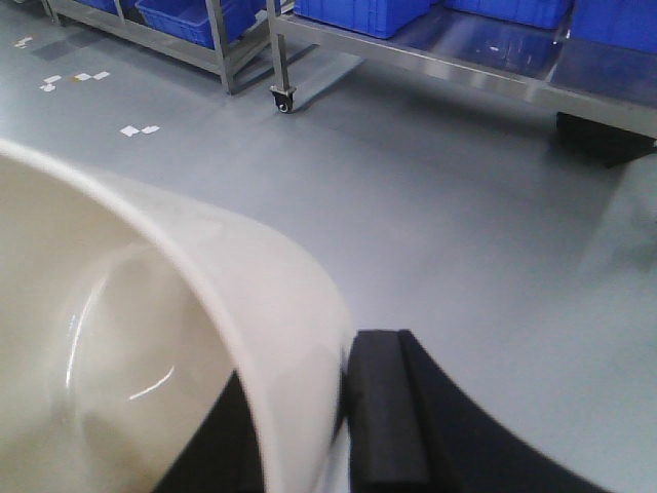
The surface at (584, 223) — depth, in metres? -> 1.472 m
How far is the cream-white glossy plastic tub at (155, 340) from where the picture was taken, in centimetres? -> 19.3 cm
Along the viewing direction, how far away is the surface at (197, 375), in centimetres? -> 19.1 cm
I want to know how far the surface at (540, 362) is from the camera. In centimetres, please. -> 117.0 cm
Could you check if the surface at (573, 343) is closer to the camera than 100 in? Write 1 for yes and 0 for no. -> 1
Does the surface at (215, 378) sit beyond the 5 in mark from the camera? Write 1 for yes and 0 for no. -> 1
